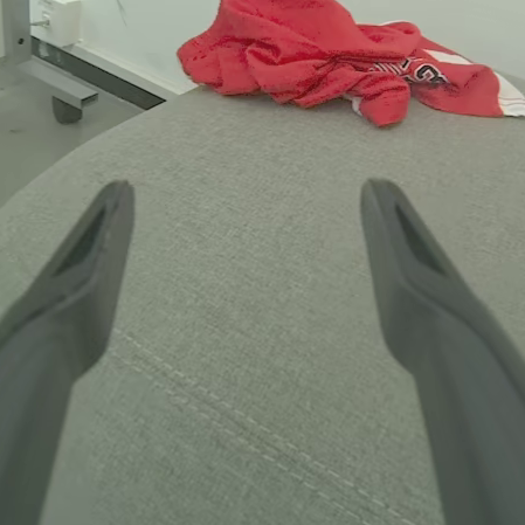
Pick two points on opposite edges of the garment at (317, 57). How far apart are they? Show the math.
Real span ≈ 24.2 cm
Edge pixels: (211, 26), (509, 115)
Apparent span = sqrt((509 - 211)^2 + (115 - 26)^2) = 311 px
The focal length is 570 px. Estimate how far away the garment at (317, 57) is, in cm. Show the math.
Depth = focal length * real span / apparent span = 570 * 24.2 / 311 = 44.4 cm
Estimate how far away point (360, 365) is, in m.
0.250
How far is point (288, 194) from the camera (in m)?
0.332
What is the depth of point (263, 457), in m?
0.230
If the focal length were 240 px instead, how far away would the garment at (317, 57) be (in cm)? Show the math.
Depth = focal length * real span / apparent span = 240 * 24.2 / 311 = 18.7 cm
